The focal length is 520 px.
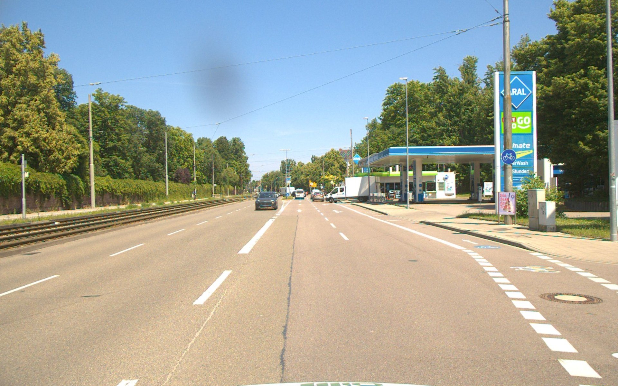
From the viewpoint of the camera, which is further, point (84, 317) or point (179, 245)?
point (179, 245)

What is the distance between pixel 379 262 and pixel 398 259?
2.20 feet

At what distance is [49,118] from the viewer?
1854 inches

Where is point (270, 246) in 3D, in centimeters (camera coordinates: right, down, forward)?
(-119, 149, 1431)

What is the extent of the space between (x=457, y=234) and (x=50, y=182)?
116 feet

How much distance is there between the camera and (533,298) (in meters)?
7.51

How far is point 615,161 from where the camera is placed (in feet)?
54.3

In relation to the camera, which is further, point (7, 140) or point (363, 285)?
point (7, 140)

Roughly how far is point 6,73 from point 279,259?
43.4 metres

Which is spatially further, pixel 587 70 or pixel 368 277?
pixel 587 70

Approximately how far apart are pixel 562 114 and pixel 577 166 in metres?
4.73

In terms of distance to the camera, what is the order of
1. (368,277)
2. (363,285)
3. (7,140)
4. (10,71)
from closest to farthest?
(363,285) → (368,277) → (7,140) → (10,71)

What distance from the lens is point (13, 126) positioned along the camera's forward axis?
42.8m

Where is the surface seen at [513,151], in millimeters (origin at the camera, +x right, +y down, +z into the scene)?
(8062, -1490, 20974)

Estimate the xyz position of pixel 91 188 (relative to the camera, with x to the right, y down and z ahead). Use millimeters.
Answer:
(-21768, -166, 50952)

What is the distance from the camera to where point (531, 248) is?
14375 mm

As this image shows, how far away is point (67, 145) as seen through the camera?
44.7 metres

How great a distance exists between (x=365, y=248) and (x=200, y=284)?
6.42 metres

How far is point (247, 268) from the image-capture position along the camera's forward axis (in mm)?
10172

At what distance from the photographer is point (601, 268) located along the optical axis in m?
10.6

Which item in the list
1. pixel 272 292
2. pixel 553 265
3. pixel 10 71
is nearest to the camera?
pixel 272 292

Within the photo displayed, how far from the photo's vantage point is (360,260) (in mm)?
11365

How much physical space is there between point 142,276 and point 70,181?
4104cm
